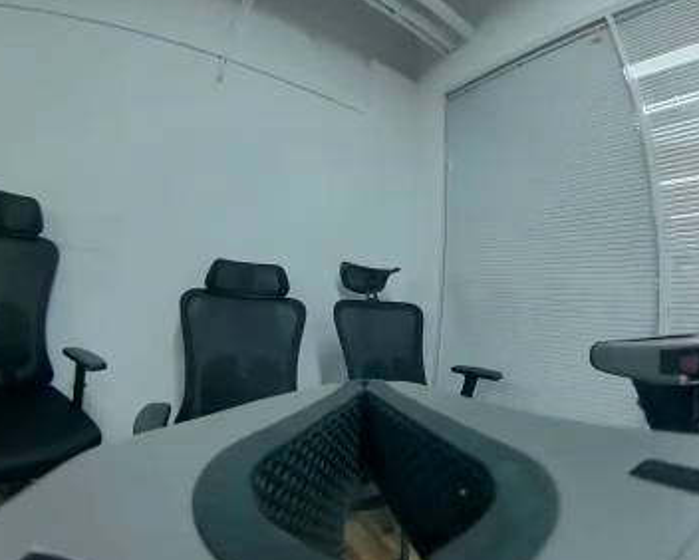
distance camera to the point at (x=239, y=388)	1088mm
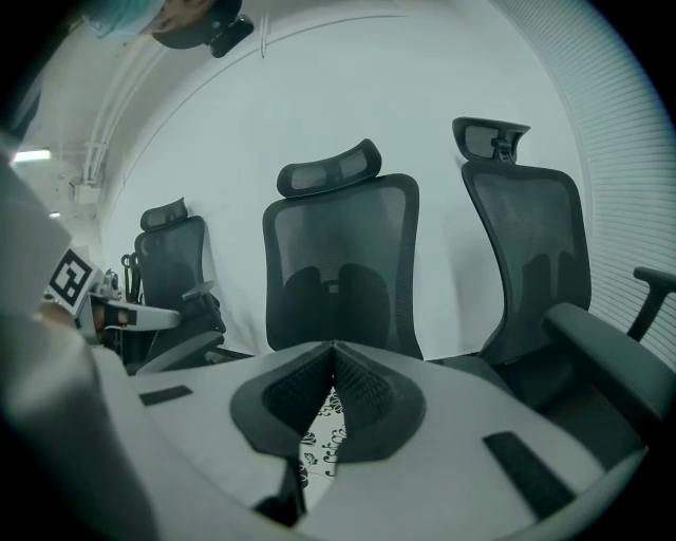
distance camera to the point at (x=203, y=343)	304mm
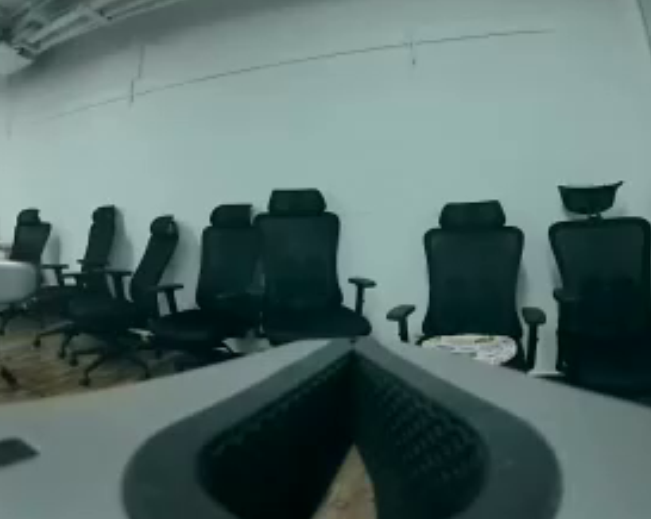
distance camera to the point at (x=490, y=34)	1722mm
